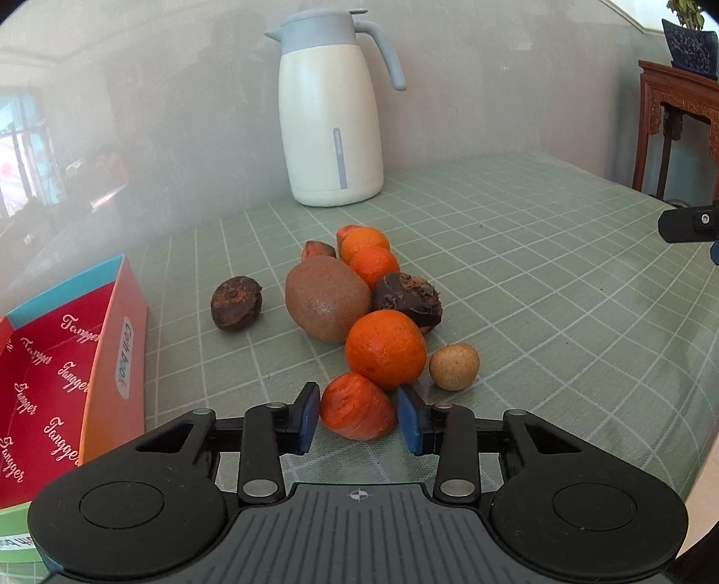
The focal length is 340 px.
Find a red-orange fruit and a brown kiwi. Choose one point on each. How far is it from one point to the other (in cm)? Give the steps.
Red-orange fruit: pixel (357, 413), depth ≈ 14.1 cm
Brown kiwi: pixel (327, 303), depth ≈ 19.2 cm
Difference across the image ≈ 5.1 cm
Depth difference = 19.2 - 14.1 = 5.1 cm
Total distance = √(difference across the image² + depth difference²) = √(5.1² + 5.1²) = 7.2 cm
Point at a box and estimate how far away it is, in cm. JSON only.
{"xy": [119, 341], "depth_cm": 17.3}
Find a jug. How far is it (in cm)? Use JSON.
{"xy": [330, 121], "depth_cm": 35.0}
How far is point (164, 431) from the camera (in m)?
0.078
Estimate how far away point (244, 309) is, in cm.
22.5
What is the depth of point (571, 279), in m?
0.244
